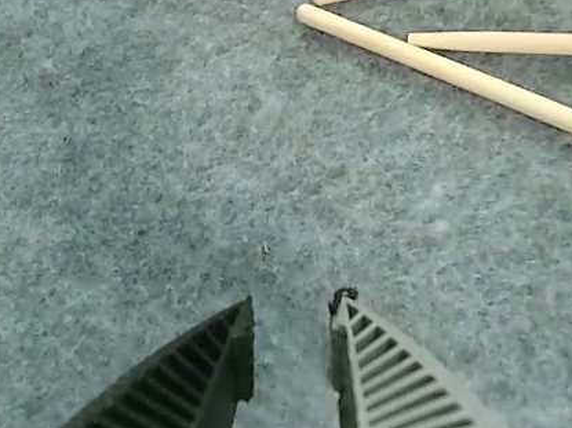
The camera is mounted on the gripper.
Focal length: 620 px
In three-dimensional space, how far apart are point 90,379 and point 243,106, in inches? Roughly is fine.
4 in

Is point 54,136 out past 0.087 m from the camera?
yep

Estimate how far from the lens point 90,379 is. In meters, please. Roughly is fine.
0.17 m

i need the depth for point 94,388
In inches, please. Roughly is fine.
7 in

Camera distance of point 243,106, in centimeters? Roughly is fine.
19 cm

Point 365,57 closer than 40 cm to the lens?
yep

